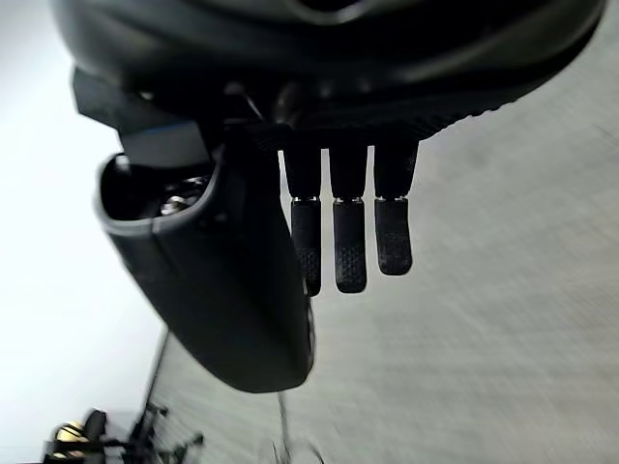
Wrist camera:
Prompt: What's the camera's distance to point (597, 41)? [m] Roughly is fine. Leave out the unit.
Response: 0.60

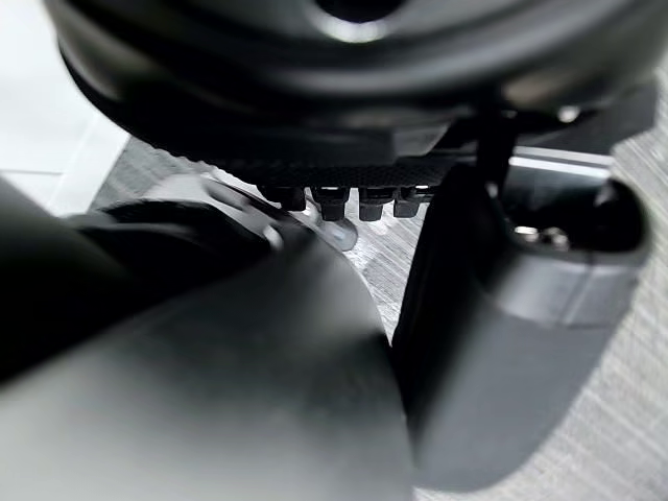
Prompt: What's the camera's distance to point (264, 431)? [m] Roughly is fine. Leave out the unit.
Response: 0.08

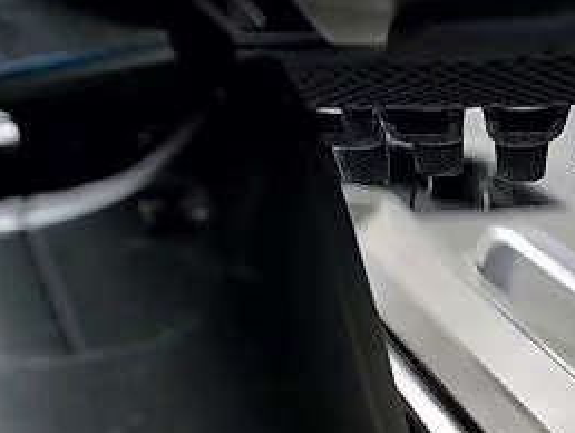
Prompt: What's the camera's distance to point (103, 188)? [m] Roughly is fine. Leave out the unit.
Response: 0.05

